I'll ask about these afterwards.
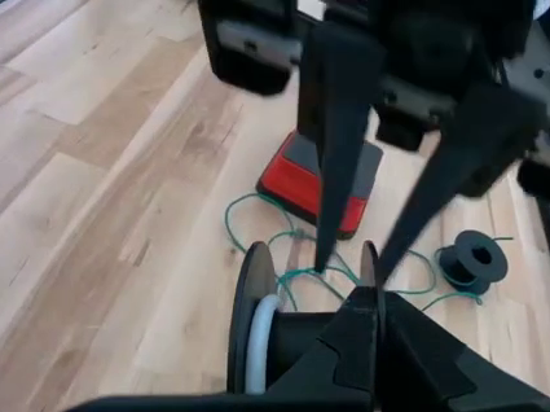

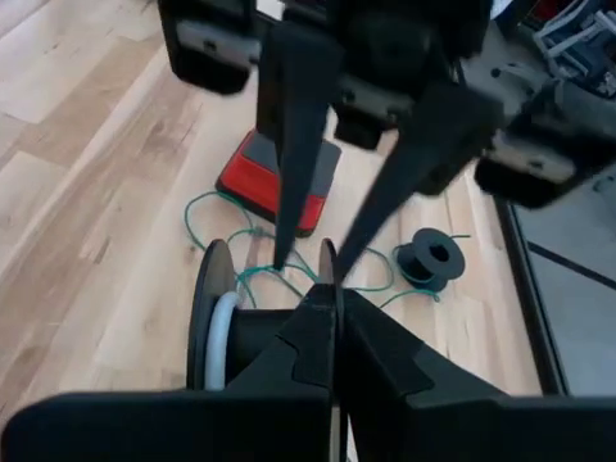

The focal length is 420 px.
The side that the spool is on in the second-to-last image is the right.
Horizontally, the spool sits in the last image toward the right.
